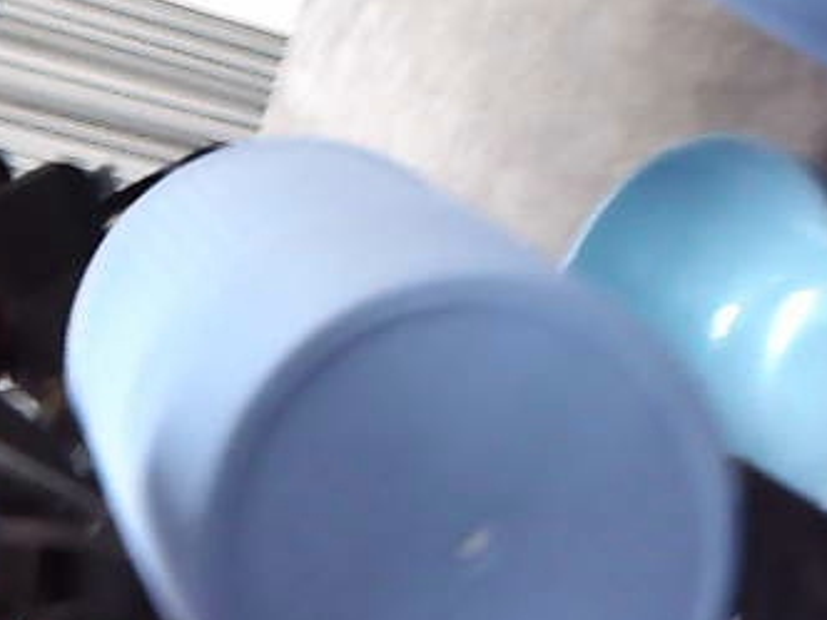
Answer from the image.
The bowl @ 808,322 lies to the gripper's right.
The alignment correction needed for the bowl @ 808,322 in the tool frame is 12.0cm to the right and 5.8cm down.
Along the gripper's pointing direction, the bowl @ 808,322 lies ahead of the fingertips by 16.3cm.
